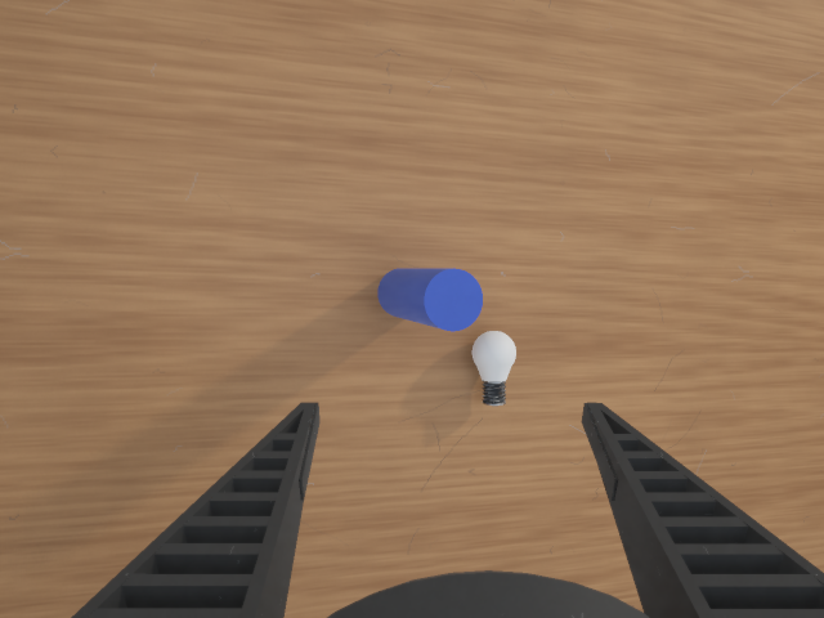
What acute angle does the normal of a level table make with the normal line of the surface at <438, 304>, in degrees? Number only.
0
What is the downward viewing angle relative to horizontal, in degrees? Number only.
73
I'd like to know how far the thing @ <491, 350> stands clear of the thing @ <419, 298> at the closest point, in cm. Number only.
3.0
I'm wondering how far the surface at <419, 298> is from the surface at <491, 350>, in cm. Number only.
7.4
